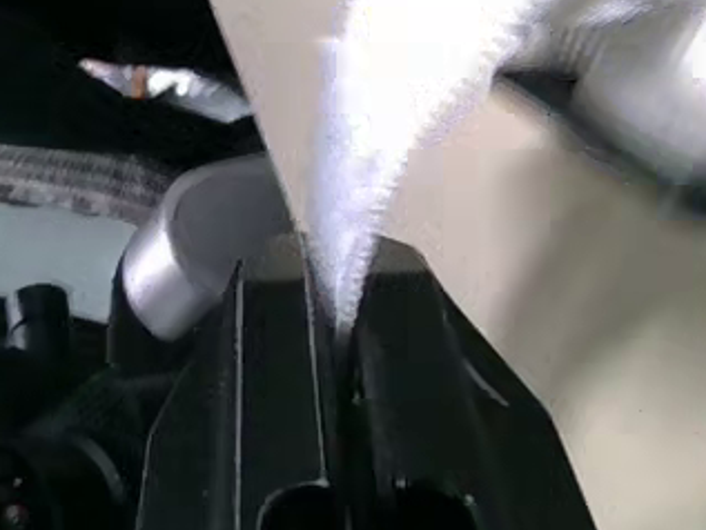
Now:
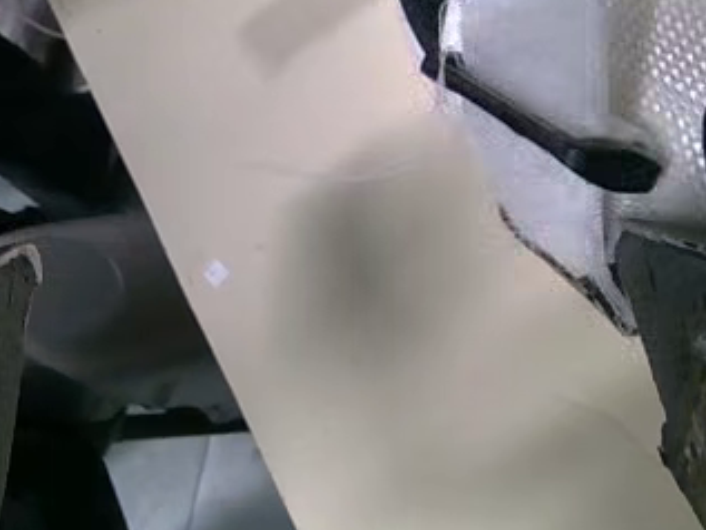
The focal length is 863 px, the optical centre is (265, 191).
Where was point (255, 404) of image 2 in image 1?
hidden
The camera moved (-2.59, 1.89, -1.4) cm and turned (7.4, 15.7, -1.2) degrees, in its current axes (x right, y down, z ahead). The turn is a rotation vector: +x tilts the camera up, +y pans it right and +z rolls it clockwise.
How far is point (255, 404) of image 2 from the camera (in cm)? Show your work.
In image 1: hidden, so can't triangulate
Depth: about 17.0 cm
